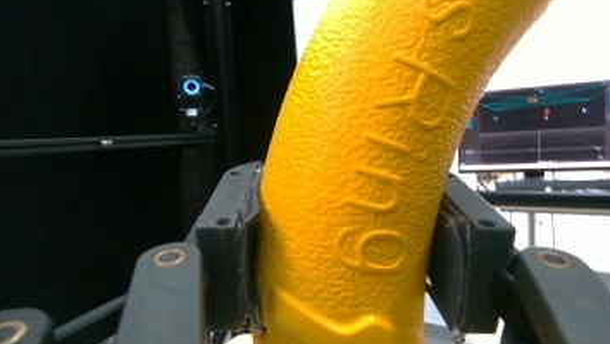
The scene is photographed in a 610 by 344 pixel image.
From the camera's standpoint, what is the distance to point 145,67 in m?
1.34

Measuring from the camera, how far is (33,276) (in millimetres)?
1065

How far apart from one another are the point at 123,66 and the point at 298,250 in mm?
1393

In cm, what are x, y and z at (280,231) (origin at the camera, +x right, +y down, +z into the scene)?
(-0.5, 1.3, 7.9)

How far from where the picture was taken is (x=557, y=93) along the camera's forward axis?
1.43 metres

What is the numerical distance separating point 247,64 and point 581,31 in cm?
126.7

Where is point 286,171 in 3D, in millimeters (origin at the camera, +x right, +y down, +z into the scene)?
(-4, 0, 78)

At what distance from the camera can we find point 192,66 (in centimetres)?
148.2

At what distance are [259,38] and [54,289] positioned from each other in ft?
3.72

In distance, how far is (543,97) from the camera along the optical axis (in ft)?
4.78

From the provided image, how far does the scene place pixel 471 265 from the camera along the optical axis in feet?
0.24

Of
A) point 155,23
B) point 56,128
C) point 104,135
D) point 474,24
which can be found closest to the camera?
point 474,24

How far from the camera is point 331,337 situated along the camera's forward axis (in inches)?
2.94

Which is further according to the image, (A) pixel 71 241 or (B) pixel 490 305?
(A) pixel 71 241

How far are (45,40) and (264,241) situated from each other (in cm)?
129.1

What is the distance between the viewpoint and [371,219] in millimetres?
72

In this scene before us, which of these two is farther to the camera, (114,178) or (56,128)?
(114,178)

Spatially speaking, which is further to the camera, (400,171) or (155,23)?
(155,23)

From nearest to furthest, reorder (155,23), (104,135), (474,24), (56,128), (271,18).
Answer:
(474,24) < (56,128) < (104,135) < (155,23) < (271,18)

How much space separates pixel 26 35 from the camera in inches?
40.49

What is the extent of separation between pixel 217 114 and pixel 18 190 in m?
0.73

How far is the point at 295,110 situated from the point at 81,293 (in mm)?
1364

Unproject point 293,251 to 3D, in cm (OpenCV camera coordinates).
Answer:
(-0.2, 1.7, 7.7)
